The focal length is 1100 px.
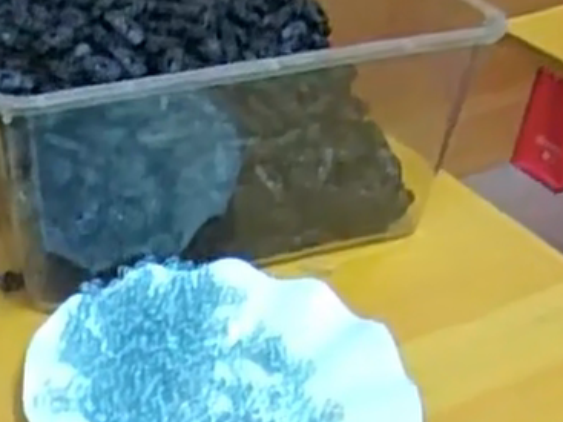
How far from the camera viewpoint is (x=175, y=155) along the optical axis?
62.6 cm

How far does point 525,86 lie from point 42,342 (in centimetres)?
128.2

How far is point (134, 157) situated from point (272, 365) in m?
0.141

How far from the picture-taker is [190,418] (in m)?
0.539

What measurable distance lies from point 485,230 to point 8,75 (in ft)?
1.003

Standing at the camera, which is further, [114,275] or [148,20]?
[148,20]

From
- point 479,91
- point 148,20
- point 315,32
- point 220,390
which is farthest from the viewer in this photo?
point 479,91

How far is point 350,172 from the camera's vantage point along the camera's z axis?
2.311 ft

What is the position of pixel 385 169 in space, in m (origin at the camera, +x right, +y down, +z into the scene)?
(0.065, -0.026, 0.710)

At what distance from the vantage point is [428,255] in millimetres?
713

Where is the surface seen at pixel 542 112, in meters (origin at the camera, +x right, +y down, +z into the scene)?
(0.389, -0.148, 1.712)

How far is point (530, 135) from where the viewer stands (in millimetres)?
1737

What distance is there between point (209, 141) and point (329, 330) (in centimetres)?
12.9

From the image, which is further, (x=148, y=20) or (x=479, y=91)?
(x=479, y=91)

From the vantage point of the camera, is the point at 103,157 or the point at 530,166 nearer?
the point at 103,157

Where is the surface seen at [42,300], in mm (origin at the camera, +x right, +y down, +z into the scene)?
(-132, 49, 603)

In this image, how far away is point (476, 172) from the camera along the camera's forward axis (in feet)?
5.840

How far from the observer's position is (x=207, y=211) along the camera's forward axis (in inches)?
24.72

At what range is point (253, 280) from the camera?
0.613 metres

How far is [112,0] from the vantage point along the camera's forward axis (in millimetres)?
680

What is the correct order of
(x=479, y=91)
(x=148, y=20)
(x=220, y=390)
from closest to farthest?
(x=220, y=390) < (x=148, y=20) < (x=479, y=91)

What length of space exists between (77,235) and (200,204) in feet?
0.238

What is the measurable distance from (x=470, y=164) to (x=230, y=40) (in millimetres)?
1099
